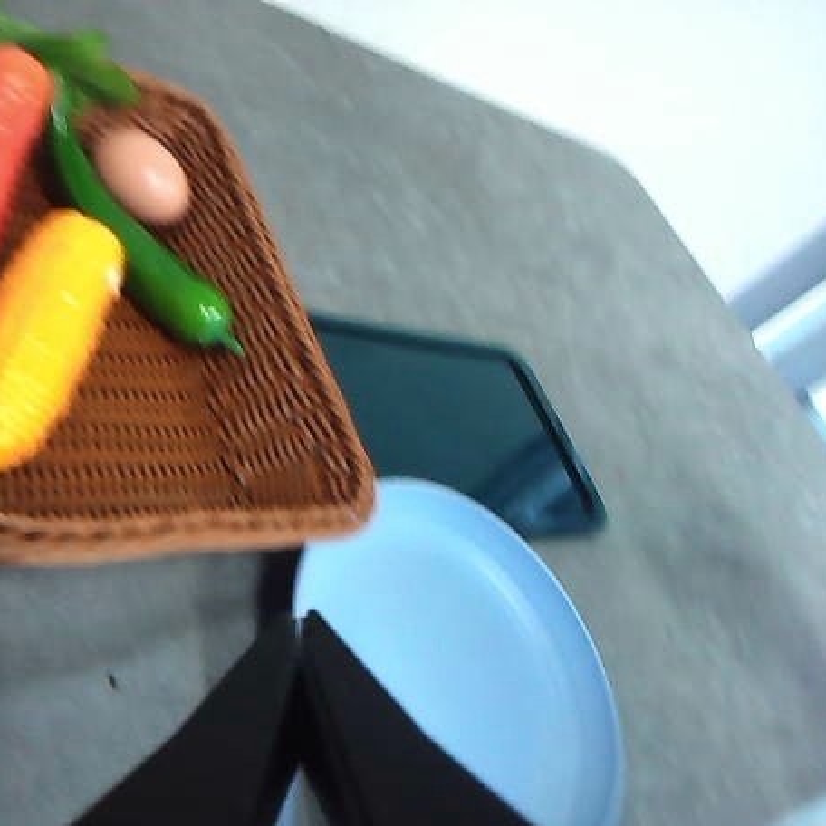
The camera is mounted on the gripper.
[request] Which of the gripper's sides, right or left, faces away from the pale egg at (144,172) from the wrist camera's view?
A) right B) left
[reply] A
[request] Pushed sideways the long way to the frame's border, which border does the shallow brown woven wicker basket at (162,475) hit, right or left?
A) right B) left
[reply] A
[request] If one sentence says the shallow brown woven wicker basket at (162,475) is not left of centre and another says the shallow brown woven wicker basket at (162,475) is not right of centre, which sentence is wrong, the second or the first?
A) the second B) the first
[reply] B
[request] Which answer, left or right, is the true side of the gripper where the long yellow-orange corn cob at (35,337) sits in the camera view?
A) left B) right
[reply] A
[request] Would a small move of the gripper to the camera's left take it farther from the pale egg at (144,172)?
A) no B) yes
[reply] A
